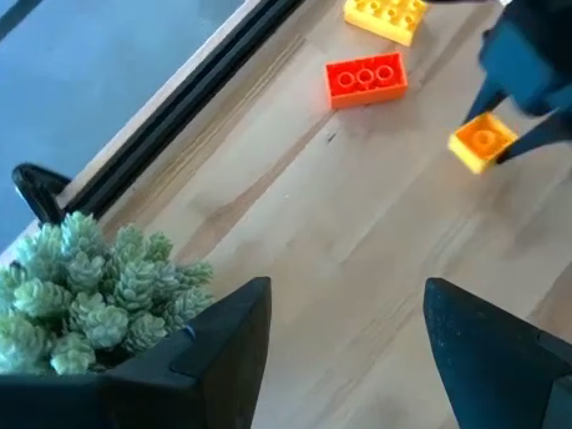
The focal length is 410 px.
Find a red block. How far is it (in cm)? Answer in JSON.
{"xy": [367, 79], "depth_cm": 34.0}
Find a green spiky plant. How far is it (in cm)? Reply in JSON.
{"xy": [80, 293], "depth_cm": 21.4}
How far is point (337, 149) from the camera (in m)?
0.346
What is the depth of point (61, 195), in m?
0.345
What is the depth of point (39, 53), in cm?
140.7
